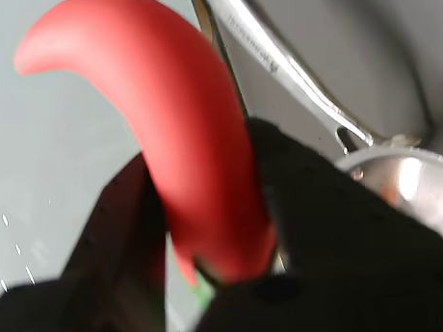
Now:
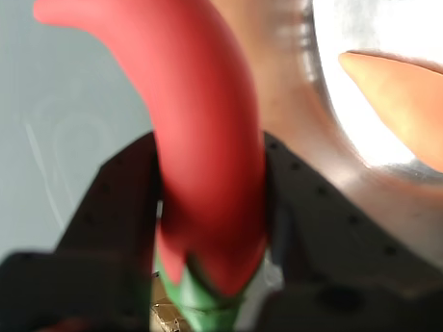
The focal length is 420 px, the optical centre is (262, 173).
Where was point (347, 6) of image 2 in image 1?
[431, 206]
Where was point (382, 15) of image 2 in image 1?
out of view
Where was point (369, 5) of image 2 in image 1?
out of view
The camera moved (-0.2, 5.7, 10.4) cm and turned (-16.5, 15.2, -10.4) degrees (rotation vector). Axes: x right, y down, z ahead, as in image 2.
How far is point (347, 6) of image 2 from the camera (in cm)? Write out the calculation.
In image 1: (431, 206)
Lens distortion: too large to triangulate
Estimated depth ≈ 25.3 cm
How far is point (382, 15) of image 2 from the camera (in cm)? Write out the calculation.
In image 1: out of view, so can't triangulate
Estimated depth ≈ 24.0 cm
